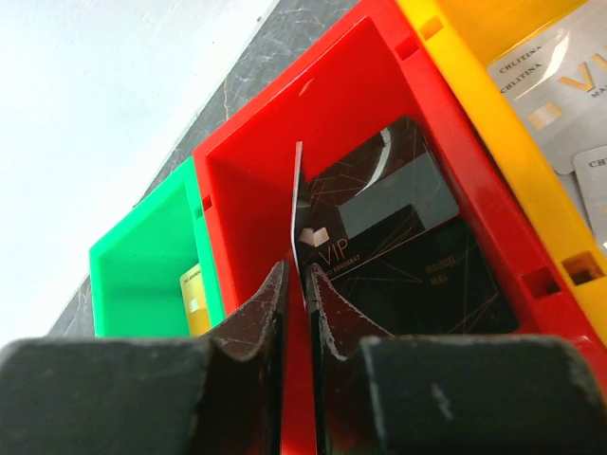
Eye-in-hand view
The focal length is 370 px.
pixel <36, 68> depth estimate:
290 mm.
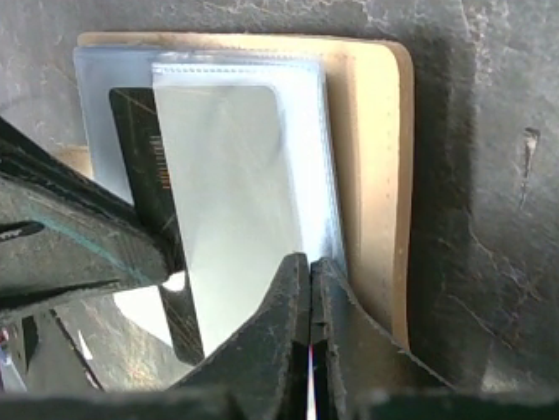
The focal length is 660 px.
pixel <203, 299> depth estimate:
189 mm.
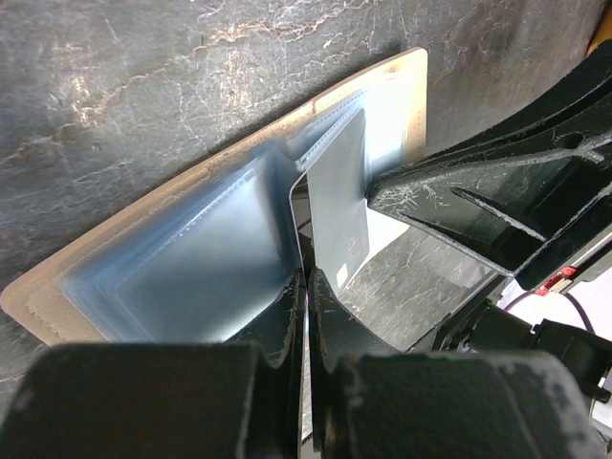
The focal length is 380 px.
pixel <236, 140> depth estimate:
115 mm.
